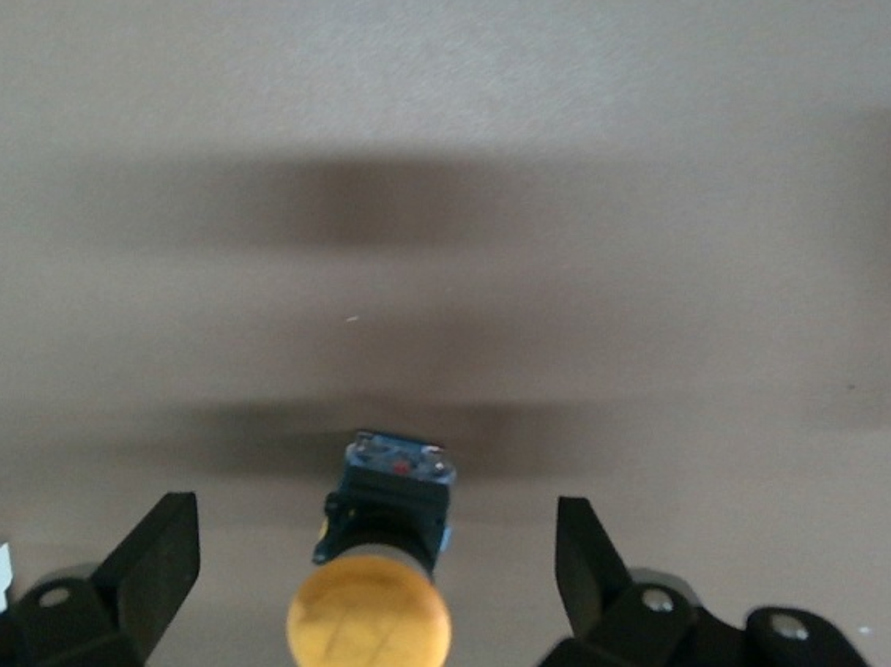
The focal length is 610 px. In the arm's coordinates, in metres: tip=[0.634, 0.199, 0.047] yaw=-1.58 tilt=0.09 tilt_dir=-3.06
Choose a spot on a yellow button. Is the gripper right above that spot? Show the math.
Yellow button: pixel (371, 615)
Going straight down, the gripper lands at: (383, 513)
Error right in the picture ≈ -0.002 m
Error up in the picture ≈ -0.011 m
Picture right, in the arm's axes = (cos(yaw), sin(yaw)) = (cos(-1.58), sin(-1.58)) = (-0.009, -1.000)
Picture up, in the arm's axes = (-sin(yaw), cos(yaw)) = (1.000, -0.009)
Move = error right * picture right + error up * picture up = -0.002 * (-0.009, -1.000) + (-0.011) * (1.000, -0.009) = (-0.011, 0.002) m
Target = tip + move = (0.634, 0.199) + (-0.011, 0.002) = (0.623, 0.201) m
Distance to move = sqrt((-0.011)^2 + 0.002^2) = 0.011 m
Lined up (within 0.02 m)? 0.011 < 0.02, so yes
